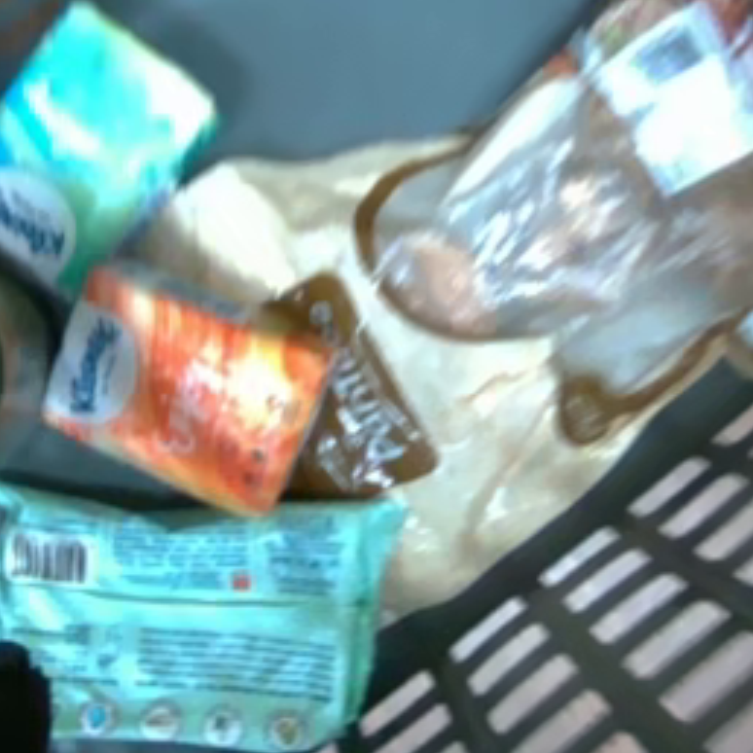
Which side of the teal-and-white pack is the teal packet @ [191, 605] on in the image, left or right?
right
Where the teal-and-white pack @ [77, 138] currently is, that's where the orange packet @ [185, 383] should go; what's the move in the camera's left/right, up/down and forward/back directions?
left 0.033 metres; up 0.072 metres; forward 0.005 metres
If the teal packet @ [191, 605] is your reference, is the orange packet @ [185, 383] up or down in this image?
up
